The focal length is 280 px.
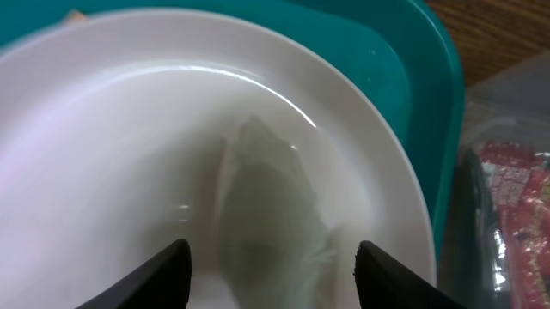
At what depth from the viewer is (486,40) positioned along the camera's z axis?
14.1cm

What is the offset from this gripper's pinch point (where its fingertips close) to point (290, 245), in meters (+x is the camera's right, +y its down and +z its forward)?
(0.007, 0.003, 0.020)

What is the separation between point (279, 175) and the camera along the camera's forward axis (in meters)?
0.116

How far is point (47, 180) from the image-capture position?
0.103 m

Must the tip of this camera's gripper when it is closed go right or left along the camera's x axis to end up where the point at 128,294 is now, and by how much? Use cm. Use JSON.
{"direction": "left", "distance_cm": 3.1}

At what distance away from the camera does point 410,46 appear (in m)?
0.126

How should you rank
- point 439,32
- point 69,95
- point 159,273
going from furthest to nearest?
1. point 439,32
2. point 69,95
3. point 159,273

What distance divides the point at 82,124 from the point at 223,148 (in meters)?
0.053

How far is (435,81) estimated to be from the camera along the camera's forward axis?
0.123m

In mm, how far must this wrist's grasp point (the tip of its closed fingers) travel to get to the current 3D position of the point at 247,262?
22

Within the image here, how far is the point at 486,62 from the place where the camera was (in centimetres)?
13.9

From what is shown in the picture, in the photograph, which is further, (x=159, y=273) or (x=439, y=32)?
(x=439, y=32)

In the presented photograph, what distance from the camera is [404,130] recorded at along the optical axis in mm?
130

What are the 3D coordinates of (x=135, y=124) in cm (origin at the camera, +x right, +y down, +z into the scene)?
(-5.3, -1.1, 10.7)

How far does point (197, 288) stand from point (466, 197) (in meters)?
0.117

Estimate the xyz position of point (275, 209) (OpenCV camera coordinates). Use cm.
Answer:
(0.1, 2.3, 11.5)

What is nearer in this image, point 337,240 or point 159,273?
point 159,273

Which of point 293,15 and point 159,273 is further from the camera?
point 293,15

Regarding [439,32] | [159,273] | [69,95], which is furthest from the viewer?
[439,32]

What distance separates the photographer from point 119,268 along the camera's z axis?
0.107m

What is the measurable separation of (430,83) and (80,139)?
14.7cm

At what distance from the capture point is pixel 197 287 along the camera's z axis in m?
0.108

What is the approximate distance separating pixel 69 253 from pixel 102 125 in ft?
0.166

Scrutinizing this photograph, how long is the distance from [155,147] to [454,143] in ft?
0.405

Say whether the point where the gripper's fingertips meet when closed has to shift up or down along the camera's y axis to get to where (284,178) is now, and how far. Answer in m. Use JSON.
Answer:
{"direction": "up", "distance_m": 0.024}

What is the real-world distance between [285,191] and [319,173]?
16mm

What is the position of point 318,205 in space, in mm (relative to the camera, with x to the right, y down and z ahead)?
(19, 22, 116)
